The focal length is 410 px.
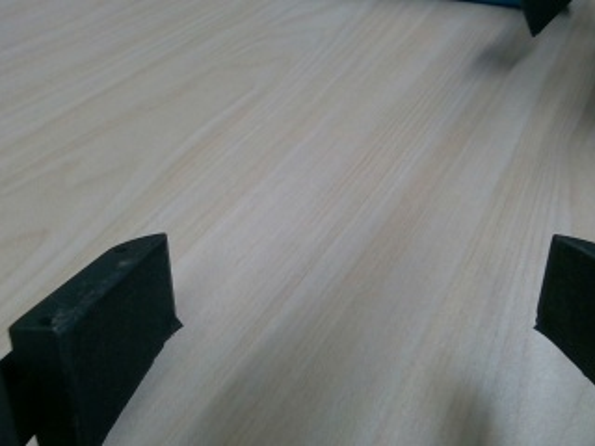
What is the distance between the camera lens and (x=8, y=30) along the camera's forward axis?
247mm

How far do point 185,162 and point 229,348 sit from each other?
8.5 cm

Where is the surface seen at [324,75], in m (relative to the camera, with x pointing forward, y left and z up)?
(0.210, -0.014, 0.077)

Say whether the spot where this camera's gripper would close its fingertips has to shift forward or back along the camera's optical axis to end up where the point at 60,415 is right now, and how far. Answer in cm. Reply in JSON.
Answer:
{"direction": "back", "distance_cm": 5.1}

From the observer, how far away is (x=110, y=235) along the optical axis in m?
0.149

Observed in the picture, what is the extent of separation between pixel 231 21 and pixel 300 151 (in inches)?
4.99

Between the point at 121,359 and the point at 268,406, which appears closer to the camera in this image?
the point at 121,359

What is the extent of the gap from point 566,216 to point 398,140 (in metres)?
0.073

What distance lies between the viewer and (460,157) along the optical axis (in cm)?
17.0

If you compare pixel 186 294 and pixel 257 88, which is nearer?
pixel 186 294

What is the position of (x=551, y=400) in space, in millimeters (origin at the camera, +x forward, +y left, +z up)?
(108, -71, -50)

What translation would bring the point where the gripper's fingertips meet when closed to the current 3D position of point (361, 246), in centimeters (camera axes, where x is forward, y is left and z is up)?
(3.0, -0.7, -0.1)

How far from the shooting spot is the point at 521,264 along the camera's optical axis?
0.136 m

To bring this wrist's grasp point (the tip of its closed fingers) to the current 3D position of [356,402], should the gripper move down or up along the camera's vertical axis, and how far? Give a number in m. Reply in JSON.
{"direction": "down", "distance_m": 0.042}

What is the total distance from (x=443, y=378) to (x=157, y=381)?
3.21 inches

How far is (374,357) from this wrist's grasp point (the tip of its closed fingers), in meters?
0.033

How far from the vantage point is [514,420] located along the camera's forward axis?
0.106 metres

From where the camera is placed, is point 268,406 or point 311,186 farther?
point 311,186

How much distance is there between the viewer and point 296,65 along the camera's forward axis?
8.53 inches

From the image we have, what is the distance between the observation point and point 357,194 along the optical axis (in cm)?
15.8

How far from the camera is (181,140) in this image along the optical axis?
0.181m

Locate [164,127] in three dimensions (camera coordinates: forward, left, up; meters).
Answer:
(0.187, 0.060, 0.044)

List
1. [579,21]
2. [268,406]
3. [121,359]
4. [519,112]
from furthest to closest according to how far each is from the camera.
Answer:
[579,21], [519,112], [268,406], [121,359]

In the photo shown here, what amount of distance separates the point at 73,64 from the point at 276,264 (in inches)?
6.78

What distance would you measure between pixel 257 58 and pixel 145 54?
0.062 m

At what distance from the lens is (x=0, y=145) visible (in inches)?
7.17

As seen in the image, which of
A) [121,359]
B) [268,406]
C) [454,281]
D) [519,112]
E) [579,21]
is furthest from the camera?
[579,21]
